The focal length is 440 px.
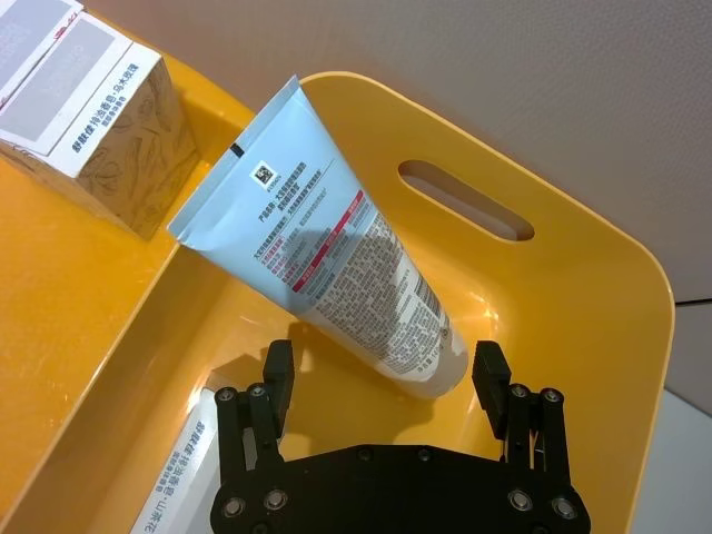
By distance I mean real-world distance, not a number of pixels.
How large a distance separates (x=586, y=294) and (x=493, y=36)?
155 millimetres

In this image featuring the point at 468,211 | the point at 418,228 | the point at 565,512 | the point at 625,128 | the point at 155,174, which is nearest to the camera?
the point at 565,512

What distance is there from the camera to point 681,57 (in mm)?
123

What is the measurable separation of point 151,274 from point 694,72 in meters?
0.26

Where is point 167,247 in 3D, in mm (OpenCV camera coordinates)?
(-114, -12, 260)

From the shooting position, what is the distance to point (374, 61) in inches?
7.33

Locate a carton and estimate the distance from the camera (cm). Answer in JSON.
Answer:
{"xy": [168, 490], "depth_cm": 15.1}

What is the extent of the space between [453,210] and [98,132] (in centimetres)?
17.6

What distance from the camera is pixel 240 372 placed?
26.0cm

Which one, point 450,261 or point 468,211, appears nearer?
point 468,211

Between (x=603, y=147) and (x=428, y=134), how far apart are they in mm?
70

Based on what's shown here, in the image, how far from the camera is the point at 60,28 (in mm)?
167

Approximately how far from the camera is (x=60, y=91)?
0.533 ft

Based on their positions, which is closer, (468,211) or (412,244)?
(468,211)

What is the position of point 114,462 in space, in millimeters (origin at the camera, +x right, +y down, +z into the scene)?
(-117, 94, 208)

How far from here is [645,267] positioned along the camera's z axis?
20.6cm

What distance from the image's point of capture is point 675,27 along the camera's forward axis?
0.383 feet

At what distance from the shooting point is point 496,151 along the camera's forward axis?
190mm
